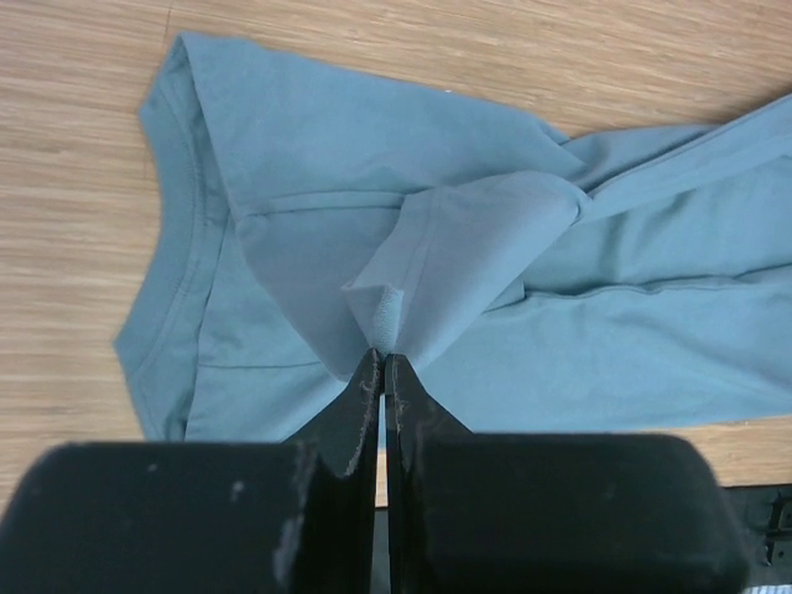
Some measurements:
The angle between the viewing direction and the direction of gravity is 16 deg.
